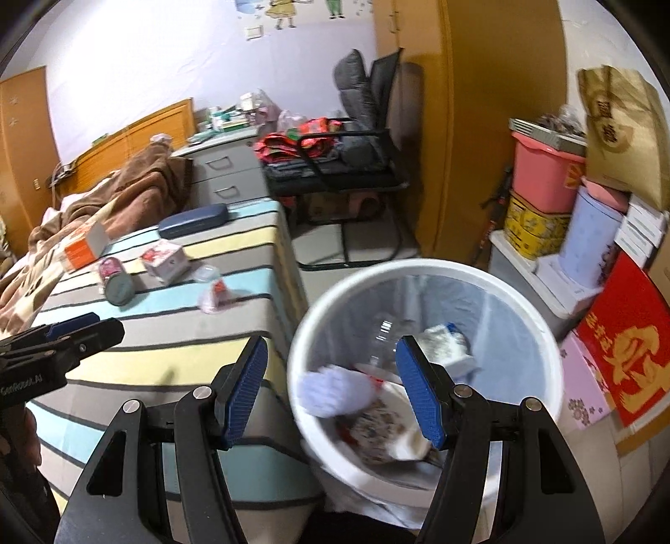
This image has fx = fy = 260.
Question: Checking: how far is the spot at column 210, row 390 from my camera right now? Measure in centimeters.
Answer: around 7 centimeters

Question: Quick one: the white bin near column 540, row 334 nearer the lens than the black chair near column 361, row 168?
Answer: yep

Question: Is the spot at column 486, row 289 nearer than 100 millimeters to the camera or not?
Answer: nope

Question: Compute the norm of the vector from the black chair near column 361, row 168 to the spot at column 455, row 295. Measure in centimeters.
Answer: around 64 centimeters

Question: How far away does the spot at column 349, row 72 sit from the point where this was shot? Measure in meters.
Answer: around 0.60 meters

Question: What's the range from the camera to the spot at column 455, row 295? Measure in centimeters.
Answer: around 27 centimeters

